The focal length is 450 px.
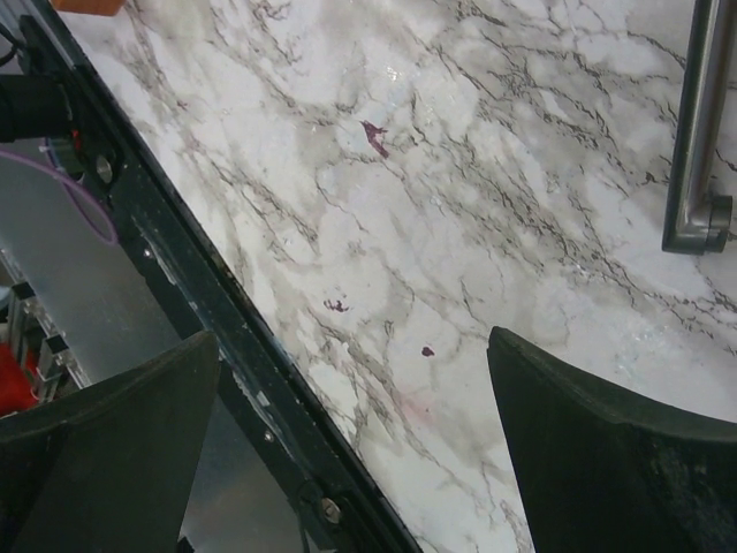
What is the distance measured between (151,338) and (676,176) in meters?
0.58

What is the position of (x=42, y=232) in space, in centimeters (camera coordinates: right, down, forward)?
(-50.5, -7.2, 68.5)

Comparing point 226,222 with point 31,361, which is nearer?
point 226,222

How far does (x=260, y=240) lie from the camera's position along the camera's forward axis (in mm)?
382

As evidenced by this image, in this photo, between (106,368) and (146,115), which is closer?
(146,115)

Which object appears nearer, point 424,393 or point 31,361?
point 424,393

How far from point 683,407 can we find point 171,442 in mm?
240

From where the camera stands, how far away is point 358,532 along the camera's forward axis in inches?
16.95

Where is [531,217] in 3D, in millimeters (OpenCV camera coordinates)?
(85, -33, 241)

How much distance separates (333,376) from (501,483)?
0.15m

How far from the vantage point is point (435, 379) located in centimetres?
31.9

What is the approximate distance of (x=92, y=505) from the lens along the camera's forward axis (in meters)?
0.08

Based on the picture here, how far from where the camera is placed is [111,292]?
602mm

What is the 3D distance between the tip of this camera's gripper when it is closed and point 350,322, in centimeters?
20.2

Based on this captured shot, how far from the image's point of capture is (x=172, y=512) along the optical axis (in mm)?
109

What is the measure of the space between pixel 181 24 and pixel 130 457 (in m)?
0.37

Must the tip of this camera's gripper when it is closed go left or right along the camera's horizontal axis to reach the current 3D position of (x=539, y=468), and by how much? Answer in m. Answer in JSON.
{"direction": "right", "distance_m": 0.045}

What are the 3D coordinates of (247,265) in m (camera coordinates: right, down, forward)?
(-0.112, -0.012, 0.405)

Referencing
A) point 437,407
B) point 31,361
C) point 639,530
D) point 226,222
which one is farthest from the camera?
point 31,361

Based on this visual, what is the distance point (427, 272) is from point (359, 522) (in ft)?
0.90

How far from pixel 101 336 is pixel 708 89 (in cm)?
75.8

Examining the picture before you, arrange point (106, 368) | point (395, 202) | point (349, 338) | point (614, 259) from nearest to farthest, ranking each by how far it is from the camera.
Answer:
point (614, 259) < point (395, 202) < point (349, 338) < point (106, 368)

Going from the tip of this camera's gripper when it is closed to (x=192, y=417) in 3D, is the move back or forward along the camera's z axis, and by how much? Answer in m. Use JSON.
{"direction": "back", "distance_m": 0.026}

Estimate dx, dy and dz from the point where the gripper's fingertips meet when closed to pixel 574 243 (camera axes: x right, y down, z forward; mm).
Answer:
(111, -38, 84)

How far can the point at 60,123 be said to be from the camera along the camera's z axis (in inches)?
18.90

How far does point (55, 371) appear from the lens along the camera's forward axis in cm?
86.0

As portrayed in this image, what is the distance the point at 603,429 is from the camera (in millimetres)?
74
